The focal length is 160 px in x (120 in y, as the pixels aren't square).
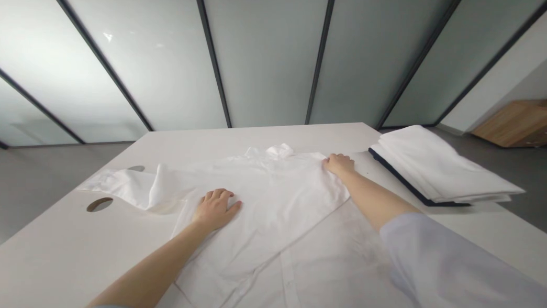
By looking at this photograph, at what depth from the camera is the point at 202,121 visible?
1.929 m

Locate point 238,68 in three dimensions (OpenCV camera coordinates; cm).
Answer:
(-36.1, -115.5, 168.5)

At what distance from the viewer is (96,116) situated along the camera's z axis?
1.787 meters

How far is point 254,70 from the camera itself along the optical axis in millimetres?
1790

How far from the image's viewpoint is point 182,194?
45.2 cm

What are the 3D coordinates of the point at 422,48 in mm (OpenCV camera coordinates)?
(1353, -1263, 1630)

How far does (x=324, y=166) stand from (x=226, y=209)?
37.0cm

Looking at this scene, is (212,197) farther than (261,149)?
No

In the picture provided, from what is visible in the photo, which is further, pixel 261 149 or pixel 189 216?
pixel 261 149

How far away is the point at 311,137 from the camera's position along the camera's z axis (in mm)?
804

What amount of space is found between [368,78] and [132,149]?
2.189m

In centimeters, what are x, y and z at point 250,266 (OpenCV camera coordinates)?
(-4.3, 28.3, 29.4)

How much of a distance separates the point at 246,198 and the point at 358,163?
17.41 inches

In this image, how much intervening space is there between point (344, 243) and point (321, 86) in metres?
1.950

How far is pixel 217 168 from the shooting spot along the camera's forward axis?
0.570m

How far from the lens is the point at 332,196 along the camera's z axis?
0.463m

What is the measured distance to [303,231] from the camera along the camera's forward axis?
0.361m

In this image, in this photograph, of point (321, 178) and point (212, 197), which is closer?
point (212, 197)

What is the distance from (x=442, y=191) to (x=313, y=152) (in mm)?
375

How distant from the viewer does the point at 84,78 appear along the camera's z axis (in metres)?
1.487

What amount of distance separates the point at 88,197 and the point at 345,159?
2.740 ft
